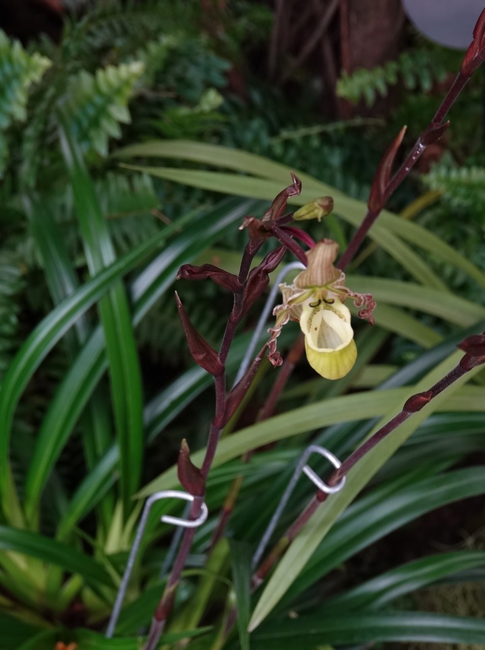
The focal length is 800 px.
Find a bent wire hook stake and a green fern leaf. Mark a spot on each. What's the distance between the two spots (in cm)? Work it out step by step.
Bent wire hook stake: pixel (138, 542), depth ~ 41.6 cm
Green fern leaf: pixel (390, 73), depth ~ 68.1 cm
Difference in the image plane ~ 37.5 cm
Depth difference = 68.1 - 41.6 = 26.5 cm
Distance = sqrt(difference in the image plane**2 + depth difference**2) = sqrt(37.5**2 + 26.5**2) = 45.9 cm
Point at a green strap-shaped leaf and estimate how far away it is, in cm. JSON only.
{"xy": [111, 321], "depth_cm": 51.3}
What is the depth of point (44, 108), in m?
0.56
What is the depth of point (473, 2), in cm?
40.5
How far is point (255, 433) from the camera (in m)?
0.46
